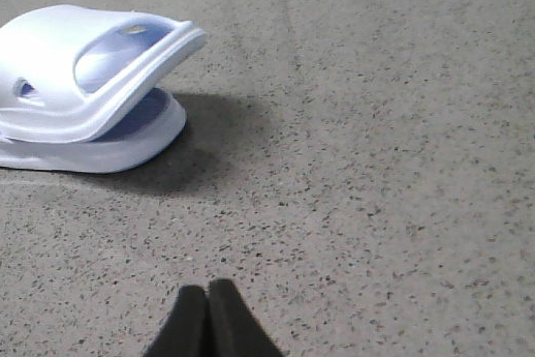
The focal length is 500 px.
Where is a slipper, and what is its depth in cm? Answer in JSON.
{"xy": [63, 95], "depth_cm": 26.9}
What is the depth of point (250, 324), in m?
0.09
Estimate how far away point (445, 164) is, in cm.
24.7
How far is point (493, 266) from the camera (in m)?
0.20
